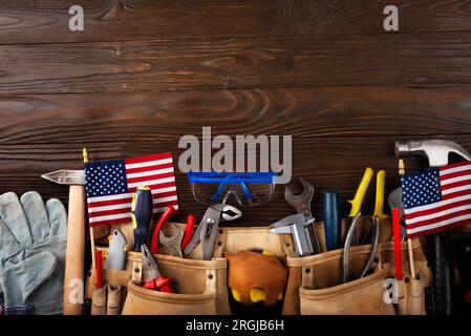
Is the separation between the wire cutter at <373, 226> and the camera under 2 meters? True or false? True.
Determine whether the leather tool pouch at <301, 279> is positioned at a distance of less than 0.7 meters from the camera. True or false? False.
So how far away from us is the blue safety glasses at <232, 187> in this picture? Roughly 1.44 meters.
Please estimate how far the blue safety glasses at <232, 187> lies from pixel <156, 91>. Roughly 0.22 meters.
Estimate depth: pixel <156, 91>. Roughly 1.45 meters.
